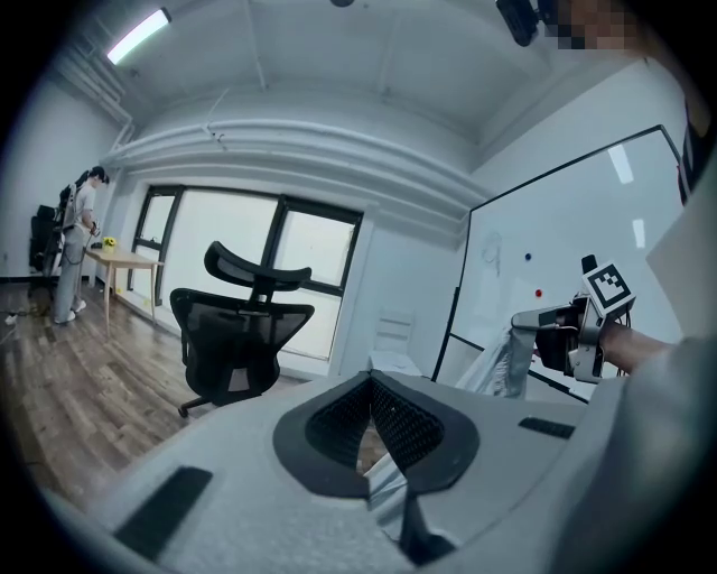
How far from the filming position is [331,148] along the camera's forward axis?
1109 millimetres

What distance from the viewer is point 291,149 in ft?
3.708

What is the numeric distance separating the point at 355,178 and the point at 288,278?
1.451m

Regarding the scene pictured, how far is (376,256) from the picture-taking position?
1.544 m

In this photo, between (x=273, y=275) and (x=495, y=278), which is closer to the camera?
(x=273, y=275)

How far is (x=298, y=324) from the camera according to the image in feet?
2.192

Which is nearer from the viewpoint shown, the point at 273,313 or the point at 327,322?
the point at 273,313

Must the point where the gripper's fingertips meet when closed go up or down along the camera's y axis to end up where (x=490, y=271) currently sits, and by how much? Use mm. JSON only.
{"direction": "up", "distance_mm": 139}

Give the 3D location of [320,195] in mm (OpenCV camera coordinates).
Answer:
(-431, -911, 1531)

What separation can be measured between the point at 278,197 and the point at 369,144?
3.852 feet

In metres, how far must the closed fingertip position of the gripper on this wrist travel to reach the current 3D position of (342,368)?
1.607

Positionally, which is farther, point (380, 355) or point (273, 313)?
point (380, 355)

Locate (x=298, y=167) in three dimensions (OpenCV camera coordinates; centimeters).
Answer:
(-64.8, -118.1, 140.2)

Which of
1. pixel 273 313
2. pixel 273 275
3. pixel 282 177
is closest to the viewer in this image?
pixel 273 275

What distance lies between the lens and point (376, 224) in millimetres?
1538

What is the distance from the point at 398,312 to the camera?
157.6 centimetres

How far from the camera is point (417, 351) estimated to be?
63.71 inches

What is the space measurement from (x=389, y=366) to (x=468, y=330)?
0.678 metres

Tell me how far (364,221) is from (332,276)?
0.663 meters

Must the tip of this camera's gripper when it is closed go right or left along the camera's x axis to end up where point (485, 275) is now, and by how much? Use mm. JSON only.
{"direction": "right", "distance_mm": 679}

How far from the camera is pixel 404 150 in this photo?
1001 mm

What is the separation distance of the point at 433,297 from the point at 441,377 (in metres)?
0.765

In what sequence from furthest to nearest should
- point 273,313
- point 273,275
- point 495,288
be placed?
point 495,288
point 273,313
point 273,275

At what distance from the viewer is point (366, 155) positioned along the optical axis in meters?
1.145

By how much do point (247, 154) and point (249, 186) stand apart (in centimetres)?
36.0

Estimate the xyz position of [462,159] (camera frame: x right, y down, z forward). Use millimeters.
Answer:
(1095, -1436, 1479)

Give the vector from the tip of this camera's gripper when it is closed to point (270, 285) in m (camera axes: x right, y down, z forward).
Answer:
(-0.264, -0.059, 0.317)
